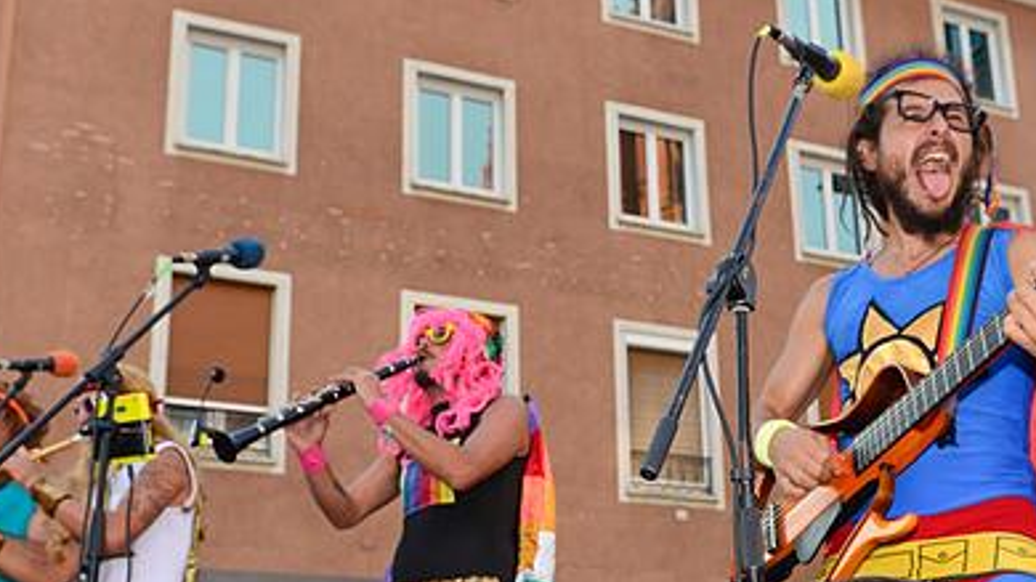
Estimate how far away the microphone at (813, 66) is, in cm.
454.3
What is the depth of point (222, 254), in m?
4.910
